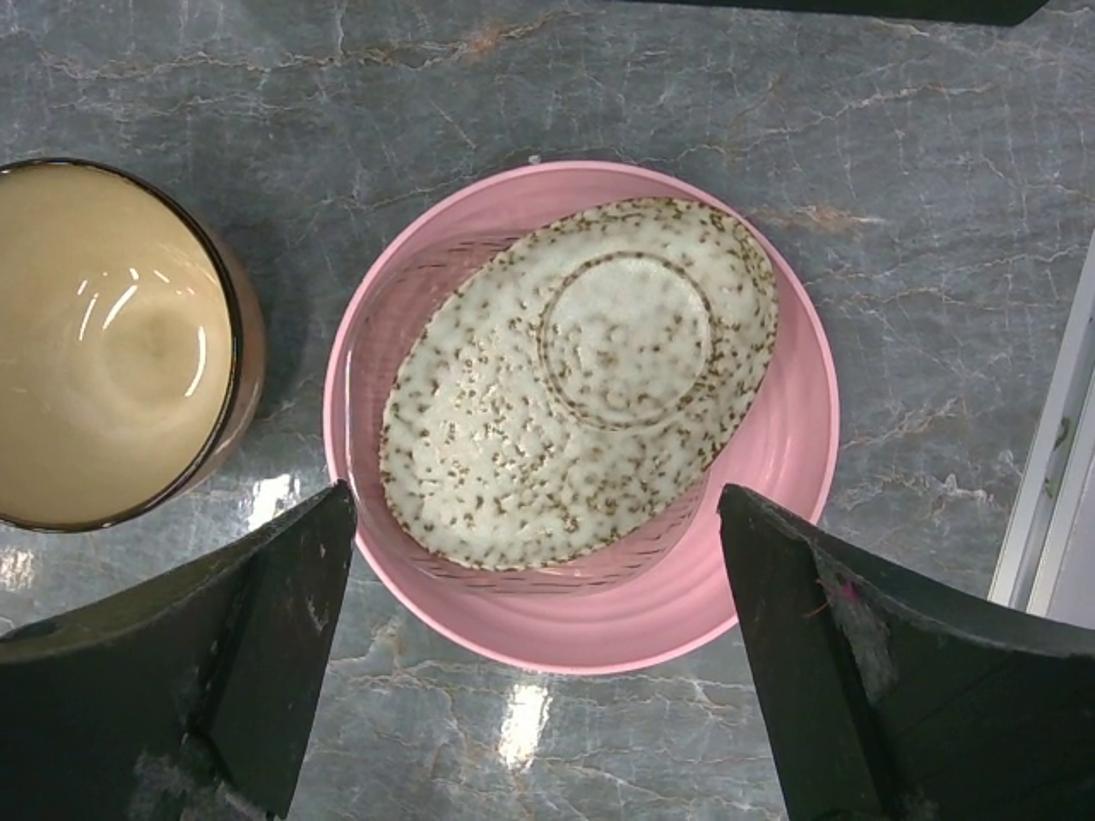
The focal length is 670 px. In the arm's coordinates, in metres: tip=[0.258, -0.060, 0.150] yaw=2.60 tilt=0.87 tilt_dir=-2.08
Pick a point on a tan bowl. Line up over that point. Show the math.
Tan bowl: pixel (103, 342)
Where the gripper would land: (550, 466)
Gap right in the picture: about -0.191 m
Gap up in the picture: about 0.053 m
Picture right, in the arm's axes = (cos(yaw), sin(yaw)) = (cos(2.60), sin(2.60)) = (-0.857, 0.516)
Picture up, in the arm's axes = (-sin(yaw), cos(yaw)) = (-0.516, -0.857)
Move = gap right * picture right + gap up * picture up = -0.191 * (-0.857, 0.516) + 0.053 * (-0.516, -0.857) = (0.136, -0.144) m
Goal = tip + move = (0.258, -0.060) + (0.136, -0.144) = (0.394, -0.204) m
Length of the move = sqrt(0.136^2 + (-0.144)^2) = 0.198 m
Already lined up (within 0.02 m)? 0.198 >= 0.02, so no
